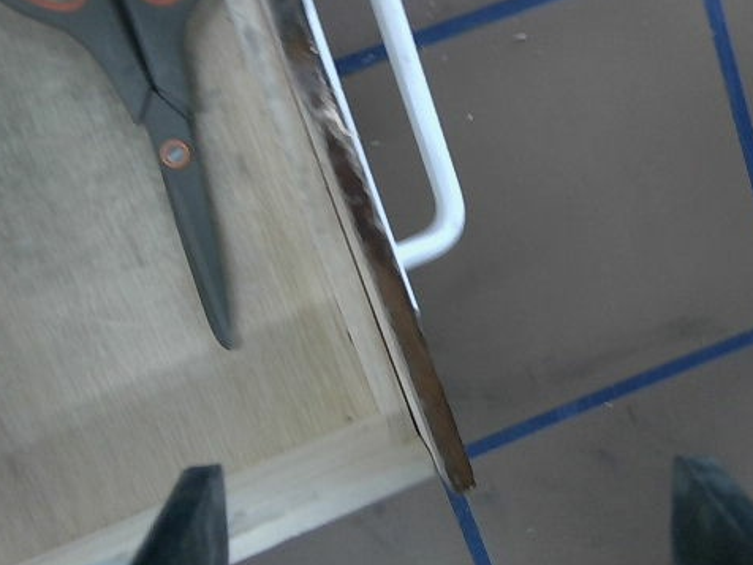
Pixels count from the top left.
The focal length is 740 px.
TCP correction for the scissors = 109 millimeters to the left; 116 millimeters up.
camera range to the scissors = 268 millimeters.
